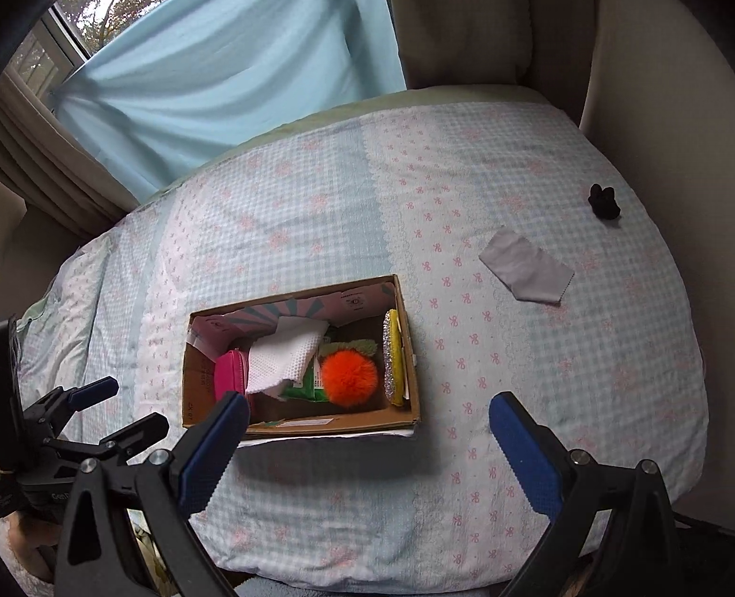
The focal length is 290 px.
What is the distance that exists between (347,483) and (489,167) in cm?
58.3

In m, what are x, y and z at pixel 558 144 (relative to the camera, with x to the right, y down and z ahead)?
(0.417, -0.346, 0.471)

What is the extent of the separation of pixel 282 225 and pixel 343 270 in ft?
0.571

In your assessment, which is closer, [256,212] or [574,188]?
[574,188]

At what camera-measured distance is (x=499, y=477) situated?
0.950 feet

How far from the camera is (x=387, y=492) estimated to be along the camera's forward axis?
0.315m

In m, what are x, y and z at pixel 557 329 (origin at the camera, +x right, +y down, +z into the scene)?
(0.269, 0.041, 0.348)

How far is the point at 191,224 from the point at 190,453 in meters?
0.739

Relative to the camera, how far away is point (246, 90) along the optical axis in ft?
2.462

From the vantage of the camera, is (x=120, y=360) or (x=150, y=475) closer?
(x=150, y=475)

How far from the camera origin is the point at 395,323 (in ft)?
1.014

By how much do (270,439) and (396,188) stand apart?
45.5 cm

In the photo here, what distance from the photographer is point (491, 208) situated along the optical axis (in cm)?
44.9

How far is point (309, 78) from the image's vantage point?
769mm

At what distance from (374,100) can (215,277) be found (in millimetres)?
611

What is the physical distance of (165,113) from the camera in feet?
2.358

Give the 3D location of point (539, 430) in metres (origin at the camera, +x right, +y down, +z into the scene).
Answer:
(0.059, 0.044, 0.078)

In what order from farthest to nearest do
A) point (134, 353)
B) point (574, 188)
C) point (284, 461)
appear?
point (134, 353) > point (574, 188) > point (284, 461)

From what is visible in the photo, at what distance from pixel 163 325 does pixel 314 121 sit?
64.4 centimetres

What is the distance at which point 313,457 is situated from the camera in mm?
358

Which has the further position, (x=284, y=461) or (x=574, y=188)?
(x=574, y=188)

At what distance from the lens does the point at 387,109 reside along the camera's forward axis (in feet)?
2.038

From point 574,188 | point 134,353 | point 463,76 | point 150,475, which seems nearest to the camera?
point 150,475
